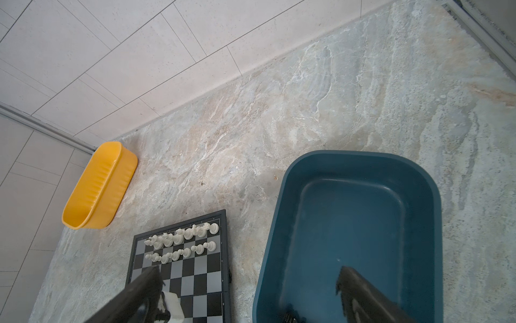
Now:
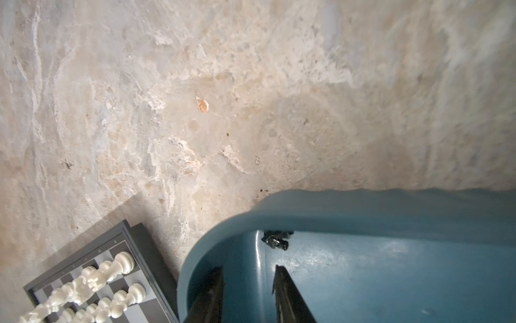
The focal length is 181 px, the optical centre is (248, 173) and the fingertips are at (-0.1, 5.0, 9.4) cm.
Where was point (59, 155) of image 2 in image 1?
[200, 178]
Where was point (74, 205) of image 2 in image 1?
[192, 201]
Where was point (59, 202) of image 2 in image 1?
[184, 198]
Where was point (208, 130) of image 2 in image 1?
[274, 187]
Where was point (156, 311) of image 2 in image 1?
[216, 259]
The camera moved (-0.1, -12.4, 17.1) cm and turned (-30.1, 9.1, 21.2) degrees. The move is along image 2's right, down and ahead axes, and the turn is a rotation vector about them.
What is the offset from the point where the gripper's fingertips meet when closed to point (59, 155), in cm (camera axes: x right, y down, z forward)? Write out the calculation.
Same point in image 1: (200, 178)
Lens distortion: small
With the camera's turn undone = (200, 178) rotated by (30.1, -9.1, -21.2) degrees = (147, 102)
Shift in x = 147 - 59 = 88 px
Pixels from centre = 147 - 248 = -101 px
Depth = (focal length × move right - pixels from centre × move ahead) / shift = (181 × (-0.1) - (-101) × 17.1) / 88 = (-18.1 - (-1727.1)) / 88 = 1709 / 88 = 19.4 cm
Right of the camera = (x - centre x) × depth / focal length = (59 - 248) × 19.4 / 181 = -20.3 cm
Down from the camera = (y - centre y) × depth / focal length = (155 - 173) × 19.4 / 181 = -1.9 cm
From the fingertips = (right, down, depth) - fingertips = (-20.3, -1.9, 19.4) - (-0.1, 5.0, 9.4) = (-20.2, -6.9, 10.0) cm
Is that point where the fingertips would close? no
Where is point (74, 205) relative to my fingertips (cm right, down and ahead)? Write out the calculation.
Same point in image 1: (192, 201)
Lens distortion: small
With the camera's turn undone = (192, 201) rotated by (30.1, -9.1, -21.2) degrees = (153, 130)
Shift in x = 153 - 74 = 79 px
Pixels from centre = 153 - 248 = -95 px
Depth = (focal length × move right - pixels from centre × move ahead) / shift = (181 × (-0.1) - (-95) × 17.1) / 79 = (-18.1 - (-1624.5)) / 79 = 1606.4 / 79 = 20.3 cm
Right of the camera ≈ -19.7 cm
Down from the camera ≈ 3.2 cm
From the fingertips = (right, down, depth) - fingertips = (-19.7, 3.2, 20.3) - (-0.1, 5.0, 9.4) = (-19.6, -1.8, 10.9) cm
Is that point where the fingertips would close? no
